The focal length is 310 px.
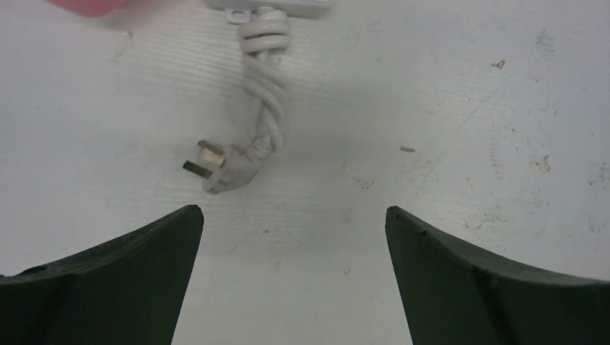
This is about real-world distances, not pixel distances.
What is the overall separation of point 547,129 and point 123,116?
0.321 meters

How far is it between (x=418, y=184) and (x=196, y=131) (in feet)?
0.563

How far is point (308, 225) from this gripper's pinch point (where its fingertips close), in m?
0.096

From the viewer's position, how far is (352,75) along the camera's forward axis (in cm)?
21.6

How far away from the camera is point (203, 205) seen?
0.226 metres

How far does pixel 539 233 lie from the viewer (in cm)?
27.8

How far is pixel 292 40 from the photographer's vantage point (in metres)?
0.205

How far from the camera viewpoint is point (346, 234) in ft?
0.817

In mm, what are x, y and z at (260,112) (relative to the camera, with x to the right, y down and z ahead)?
(-27, -41, 198)

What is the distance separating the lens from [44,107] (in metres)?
0.194

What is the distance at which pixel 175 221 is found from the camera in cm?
12.0

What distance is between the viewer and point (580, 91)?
0.246 m

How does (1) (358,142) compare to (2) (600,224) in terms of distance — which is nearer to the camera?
(1) (358,142)

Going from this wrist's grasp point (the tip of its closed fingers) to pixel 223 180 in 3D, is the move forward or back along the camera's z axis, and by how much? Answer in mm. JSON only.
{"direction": "forward", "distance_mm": 47}

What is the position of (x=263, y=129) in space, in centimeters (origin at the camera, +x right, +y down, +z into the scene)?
(-2.6, -3.1, 20.7)

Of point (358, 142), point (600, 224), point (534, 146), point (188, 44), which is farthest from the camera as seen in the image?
point (600, 224)

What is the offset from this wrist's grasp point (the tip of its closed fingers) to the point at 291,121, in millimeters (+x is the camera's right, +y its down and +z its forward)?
(-3, -55, 69)

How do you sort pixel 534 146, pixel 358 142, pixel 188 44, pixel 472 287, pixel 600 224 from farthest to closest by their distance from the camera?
pixel 600 224
pixel 534 146
pixel 358 142
pixel 188 44
pixel 472 287

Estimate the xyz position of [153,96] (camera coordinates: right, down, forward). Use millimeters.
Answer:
(-97, -52, 202)

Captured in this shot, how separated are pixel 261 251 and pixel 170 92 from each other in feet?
0.434

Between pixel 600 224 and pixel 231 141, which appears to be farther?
pixel 600 224

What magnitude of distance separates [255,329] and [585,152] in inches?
12.55

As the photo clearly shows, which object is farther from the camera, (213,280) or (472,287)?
(213,280)

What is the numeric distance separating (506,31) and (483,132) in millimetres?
74

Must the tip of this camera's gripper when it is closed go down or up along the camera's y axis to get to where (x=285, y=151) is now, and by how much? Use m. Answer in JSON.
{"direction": "up", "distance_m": 0.035}

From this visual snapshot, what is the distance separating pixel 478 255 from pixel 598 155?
0.903ft

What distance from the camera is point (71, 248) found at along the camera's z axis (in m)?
0.219
